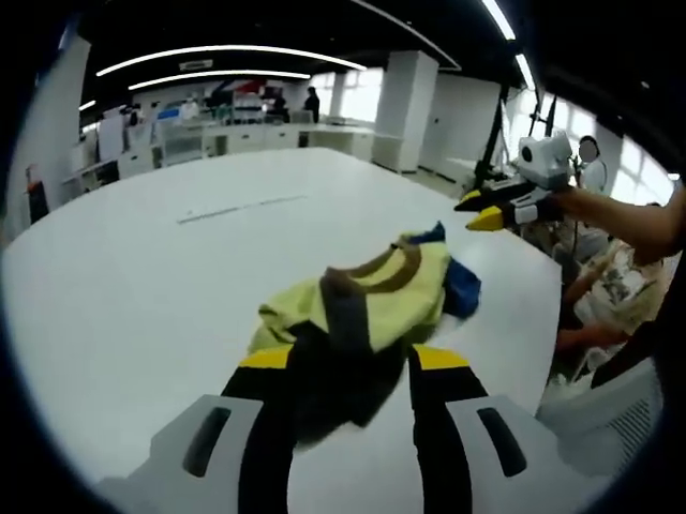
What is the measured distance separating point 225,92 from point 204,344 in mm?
6294

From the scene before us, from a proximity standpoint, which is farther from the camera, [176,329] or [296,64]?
[296,64]

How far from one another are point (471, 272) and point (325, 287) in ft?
0.701

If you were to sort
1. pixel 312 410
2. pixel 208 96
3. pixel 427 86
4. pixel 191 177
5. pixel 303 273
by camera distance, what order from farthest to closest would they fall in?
pixel 208 96 > pixel 427 86 > pixel 191 177 > pixel 303 273 > pixel 312 410

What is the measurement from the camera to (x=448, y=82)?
3.536 metres

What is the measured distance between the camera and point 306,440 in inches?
4.85

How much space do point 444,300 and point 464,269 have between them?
2.62 inches

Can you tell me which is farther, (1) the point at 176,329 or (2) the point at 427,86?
(2) the point at 427,86

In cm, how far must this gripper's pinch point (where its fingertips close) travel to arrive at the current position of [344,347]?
4.3

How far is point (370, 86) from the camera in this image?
169.83 inches

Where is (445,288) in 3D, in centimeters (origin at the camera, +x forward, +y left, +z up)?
(26.6, -11.6, -4.6)

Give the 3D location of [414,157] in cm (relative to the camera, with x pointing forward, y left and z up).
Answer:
(419.7, -124.7, 190.3)

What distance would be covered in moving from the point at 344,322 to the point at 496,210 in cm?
21.2

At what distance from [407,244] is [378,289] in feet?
0.343

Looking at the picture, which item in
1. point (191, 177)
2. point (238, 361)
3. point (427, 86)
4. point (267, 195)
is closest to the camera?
point (238, 361)

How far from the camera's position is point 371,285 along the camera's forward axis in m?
0.226

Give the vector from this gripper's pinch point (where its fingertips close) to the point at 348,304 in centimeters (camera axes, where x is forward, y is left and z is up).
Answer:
(7.0, 0.0, 0.5)

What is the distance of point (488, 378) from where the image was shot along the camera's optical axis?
0.592 feet

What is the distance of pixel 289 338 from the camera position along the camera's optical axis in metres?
0.177

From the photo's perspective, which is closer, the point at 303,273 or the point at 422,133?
the point at 303,273

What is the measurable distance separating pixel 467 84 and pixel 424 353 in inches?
207.52

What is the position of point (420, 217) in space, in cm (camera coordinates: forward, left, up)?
(50.2, -15.7, 7.9)

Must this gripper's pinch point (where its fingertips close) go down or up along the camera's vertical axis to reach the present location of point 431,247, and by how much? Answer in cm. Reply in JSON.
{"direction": "up", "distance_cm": 5.6}

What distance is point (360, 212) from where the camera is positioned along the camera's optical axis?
1.558 feet

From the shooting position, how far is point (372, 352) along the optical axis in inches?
6.45

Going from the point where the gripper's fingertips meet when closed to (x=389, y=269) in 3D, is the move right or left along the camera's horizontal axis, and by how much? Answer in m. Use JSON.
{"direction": "right", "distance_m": 0.044}

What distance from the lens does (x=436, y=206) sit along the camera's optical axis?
59.6cm
